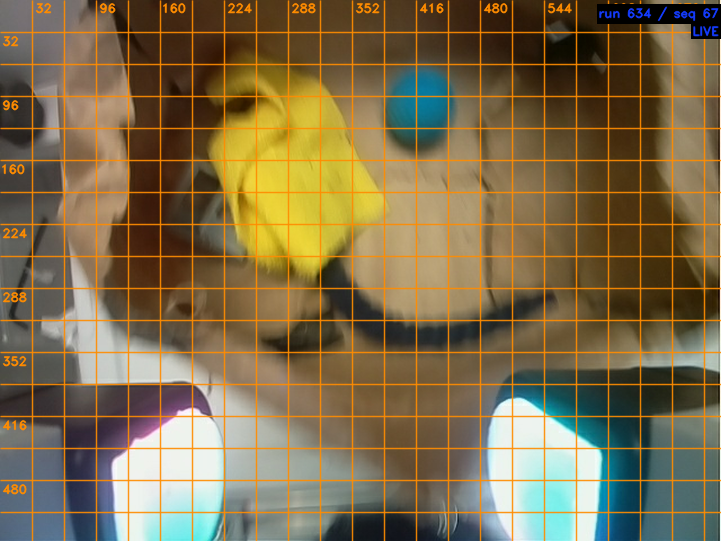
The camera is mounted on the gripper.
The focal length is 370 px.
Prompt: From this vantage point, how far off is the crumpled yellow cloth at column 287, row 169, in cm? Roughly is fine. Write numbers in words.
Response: twenty-one centimetres

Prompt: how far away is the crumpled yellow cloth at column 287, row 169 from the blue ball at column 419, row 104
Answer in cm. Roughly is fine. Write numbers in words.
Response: nine centimetres

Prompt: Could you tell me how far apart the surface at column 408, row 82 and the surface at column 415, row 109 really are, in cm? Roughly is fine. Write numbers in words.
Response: two centimetres

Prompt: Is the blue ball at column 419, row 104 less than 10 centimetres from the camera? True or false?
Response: false

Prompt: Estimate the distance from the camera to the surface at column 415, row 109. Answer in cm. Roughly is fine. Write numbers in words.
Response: twenty-two centimetres

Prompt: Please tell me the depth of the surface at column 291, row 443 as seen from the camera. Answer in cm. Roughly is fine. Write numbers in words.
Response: twenty-four centimetres

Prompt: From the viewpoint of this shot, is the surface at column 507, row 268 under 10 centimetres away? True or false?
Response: false

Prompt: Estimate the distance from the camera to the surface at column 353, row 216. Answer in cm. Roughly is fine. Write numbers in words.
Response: twenty-three centimetres

